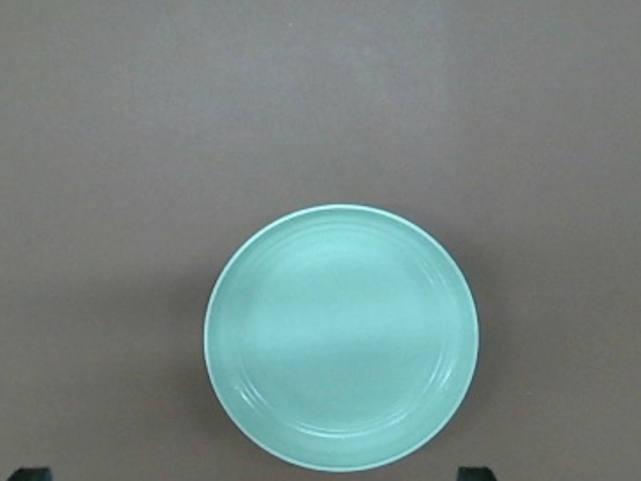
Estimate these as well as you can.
The breadth of the green plate is about 20 centimeters.
